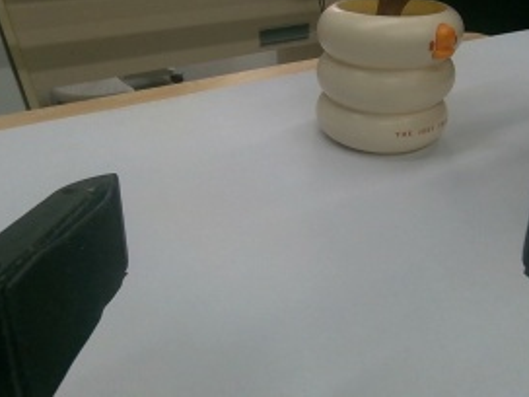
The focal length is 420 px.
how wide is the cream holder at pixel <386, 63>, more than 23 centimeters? no
